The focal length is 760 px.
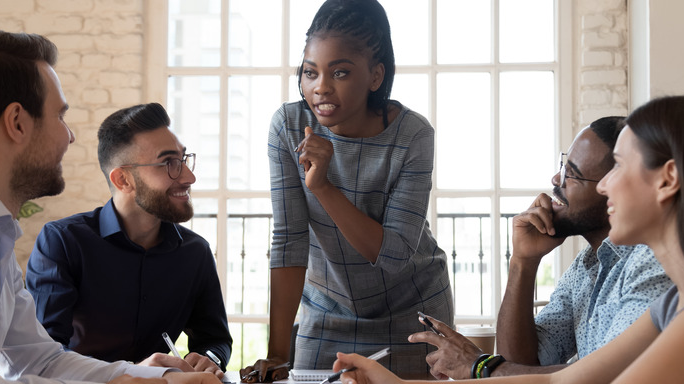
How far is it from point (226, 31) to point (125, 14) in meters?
0.54

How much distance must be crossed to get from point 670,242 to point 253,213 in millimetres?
3158

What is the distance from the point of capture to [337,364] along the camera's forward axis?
1200 millimetres

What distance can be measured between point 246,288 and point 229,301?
0.15 metres

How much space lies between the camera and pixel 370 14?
1.80m

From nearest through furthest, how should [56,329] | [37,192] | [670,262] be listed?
[670,262] < [37,192] < [56,329]

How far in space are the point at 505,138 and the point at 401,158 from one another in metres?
2.29

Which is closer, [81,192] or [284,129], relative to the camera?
[284,129]

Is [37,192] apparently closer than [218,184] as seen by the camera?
Yes

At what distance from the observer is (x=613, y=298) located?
61.2 inches

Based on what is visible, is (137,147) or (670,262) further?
(137,147)

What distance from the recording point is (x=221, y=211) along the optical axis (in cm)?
406

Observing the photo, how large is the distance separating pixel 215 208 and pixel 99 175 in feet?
2.06

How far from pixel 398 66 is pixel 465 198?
2.58 ft

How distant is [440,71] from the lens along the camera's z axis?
4.03 meters

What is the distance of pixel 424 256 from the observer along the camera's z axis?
1959mm

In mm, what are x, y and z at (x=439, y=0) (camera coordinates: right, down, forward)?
(521, -1023, 4076)

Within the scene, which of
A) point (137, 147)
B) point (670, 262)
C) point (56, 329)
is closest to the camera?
point (670, 262)

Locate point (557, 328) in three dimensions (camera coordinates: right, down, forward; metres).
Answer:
(0.54, 0.34, 1.91)

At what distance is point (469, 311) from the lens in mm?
4141

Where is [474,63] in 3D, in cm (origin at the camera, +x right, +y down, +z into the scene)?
(70, -68, 403)

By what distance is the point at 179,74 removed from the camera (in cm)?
410

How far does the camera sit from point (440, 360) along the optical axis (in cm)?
160
